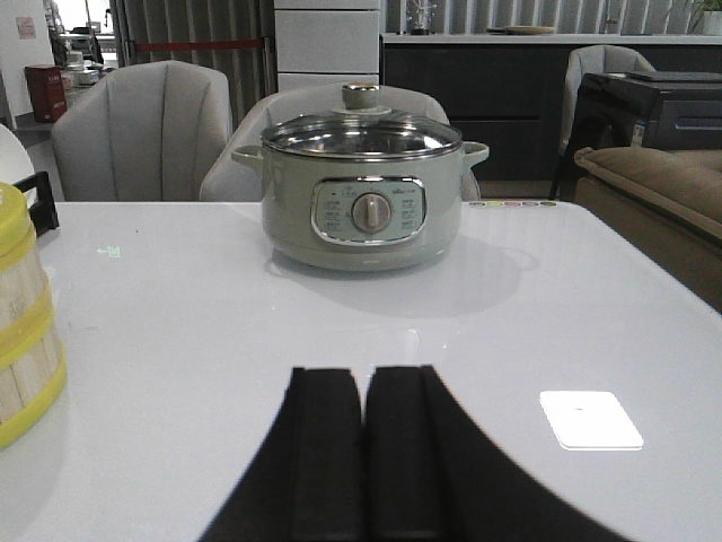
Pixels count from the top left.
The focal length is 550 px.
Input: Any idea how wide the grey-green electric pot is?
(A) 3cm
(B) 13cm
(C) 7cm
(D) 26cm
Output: D
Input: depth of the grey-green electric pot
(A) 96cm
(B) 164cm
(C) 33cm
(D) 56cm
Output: D
